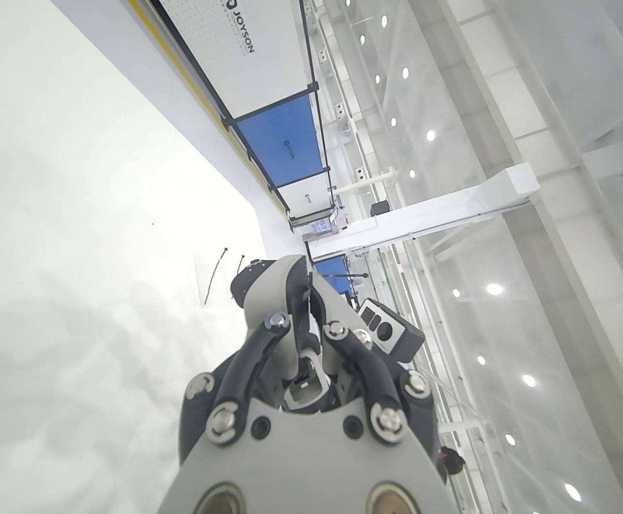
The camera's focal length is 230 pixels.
In this photo, of the spot at pixel (536, 394) and the spot at pixel (168, 457), the more distant one is the spot at pixel (536, 394).
In this photo, of the spot at pixel (138, 143) and the spot at pixel (546, 452), the more distant one is the spot at pixel (546, 452).
In this photo, of the spot at pixel (330, 301) and the spot at pixel (182, 321), the more distant one is the spot at pixel (182, 321).
The spot at pixel (359, 213) appears at a camera distance of 5050 mm.
The 3D distance between the spot at pixel (546, 452) and the spot at pixel (138, 143) comes to 5147 mm.
The spot at pixel (168, 457) lies at a distance from the spot at pixel (182, 321) of about 147 mm.
